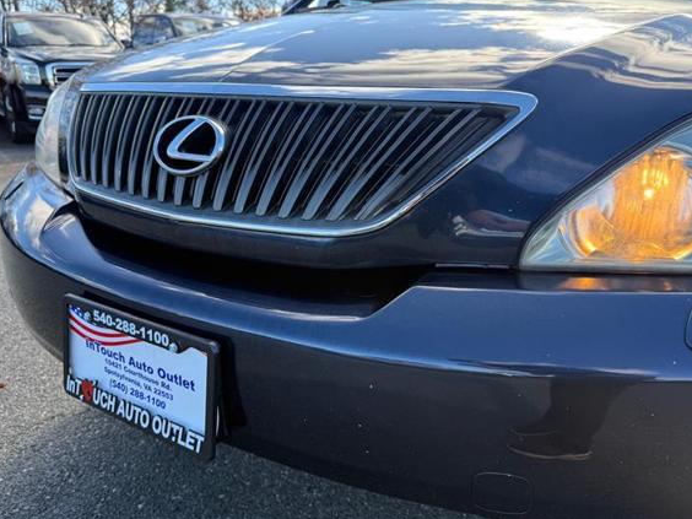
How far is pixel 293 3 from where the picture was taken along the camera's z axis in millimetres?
3033

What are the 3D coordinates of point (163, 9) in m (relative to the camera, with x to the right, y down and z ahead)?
(-6.36, -8.73, 23.61)

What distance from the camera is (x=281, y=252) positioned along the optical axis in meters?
1.31

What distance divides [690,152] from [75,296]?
4.07ft

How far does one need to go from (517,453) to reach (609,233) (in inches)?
15.3

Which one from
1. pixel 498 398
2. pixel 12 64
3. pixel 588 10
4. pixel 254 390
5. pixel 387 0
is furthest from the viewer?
pixel 12 64

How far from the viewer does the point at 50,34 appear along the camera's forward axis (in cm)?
872

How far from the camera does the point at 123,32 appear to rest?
21.5m

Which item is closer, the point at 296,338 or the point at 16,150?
the point at 296,338

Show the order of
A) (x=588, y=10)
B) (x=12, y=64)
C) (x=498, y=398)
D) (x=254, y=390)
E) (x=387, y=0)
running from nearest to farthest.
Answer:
(x=498, y=398) < (x=254, y=390) < (x=588, y=10) < (x=387, y=0) < (x=12, y=64)

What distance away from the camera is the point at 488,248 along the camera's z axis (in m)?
1.16

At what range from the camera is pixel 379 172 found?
4.09ft

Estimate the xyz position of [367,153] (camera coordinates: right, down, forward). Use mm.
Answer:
(40, -196, 1267)

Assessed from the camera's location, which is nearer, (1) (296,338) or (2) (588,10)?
(1) (296,338)

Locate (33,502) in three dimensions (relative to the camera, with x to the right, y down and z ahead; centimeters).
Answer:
(-85, 66, 185)

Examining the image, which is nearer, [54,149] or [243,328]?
[243,328]

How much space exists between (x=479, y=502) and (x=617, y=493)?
22 centimetres

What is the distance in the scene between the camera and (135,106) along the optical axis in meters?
1.64

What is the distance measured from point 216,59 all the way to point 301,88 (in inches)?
16.4

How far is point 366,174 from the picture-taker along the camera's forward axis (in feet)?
4.13

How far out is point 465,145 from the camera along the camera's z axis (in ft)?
3.90

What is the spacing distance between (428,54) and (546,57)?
0.82ft

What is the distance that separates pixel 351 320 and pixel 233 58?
0.83 m
